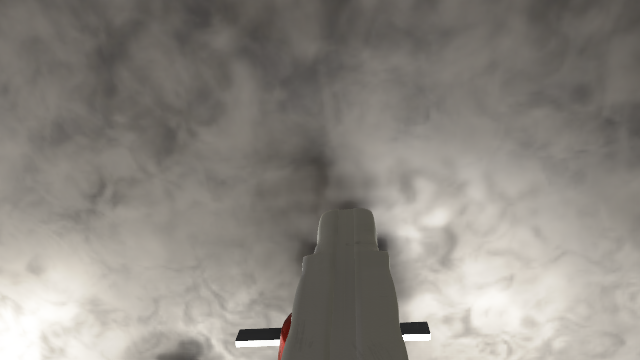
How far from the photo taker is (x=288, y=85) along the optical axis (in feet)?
0.888

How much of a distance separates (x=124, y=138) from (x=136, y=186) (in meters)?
0.037

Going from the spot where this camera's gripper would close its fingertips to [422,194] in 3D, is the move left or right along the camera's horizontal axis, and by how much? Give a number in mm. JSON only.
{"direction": "right", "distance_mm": 63}

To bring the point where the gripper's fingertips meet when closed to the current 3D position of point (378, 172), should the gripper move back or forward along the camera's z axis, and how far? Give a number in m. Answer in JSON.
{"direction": "forward", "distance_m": 0.119}

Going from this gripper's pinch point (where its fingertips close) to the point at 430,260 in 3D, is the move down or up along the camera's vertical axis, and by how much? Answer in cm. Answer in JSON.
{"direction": "down", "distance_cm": 4.2}

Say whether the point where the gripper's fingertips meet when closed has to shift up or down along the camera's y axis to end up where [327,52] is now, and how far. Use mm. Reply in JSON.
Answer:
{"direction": "up", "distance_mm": 104}

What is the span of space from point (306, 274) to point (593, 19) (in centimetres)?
24.8

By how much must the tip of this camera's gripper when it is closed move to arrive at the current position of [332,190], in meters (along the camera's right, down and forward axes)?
(-0.003, -0.012, 0.126)

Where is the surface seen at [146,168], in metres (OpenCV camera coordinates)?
(-0.129, -0.009, 0.297)

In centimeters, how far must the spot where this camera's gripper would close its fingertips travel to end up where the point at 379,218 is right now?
13.5

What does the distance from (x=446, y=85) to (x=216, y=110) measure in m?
0.158

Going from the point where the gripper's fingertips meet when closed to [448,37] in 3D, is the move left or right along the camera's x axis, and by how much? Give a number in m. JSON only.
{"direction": "right", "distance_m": 0.070}

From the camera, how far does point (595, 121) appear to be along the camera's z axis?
0.264 m

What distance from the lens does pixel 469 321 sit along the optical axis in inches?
12.60

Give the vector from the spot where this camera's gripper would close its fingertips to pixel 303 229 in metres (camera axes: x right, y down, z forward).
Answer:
(-0.024, 0.018, 0.138)

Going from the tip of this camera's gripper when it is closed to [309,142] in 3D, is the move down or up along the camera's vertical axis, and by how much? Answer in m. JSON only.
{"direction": "up", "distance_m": 0.046}

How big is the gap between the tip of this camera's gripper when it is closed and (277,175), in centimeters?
13.4

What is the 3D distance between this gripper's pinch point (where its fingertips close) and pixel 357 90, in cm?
13.0

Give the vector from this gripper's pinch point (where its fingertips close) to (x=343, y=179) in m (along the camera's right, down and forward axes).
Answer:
(0.005, -0.020, 0.123)

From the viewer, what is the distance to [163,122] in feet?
0.935
